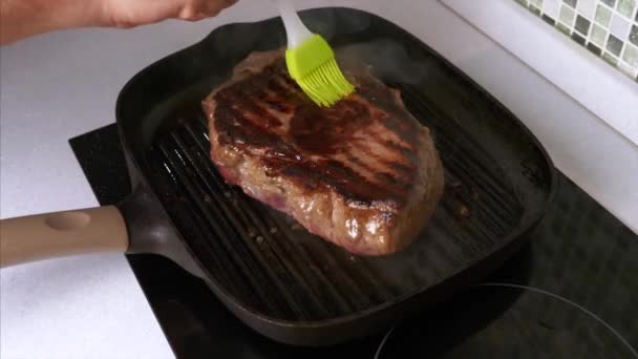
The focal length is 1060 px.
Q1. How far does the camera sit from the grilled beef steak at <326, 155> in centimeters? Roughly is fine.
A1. 67 cm or so.

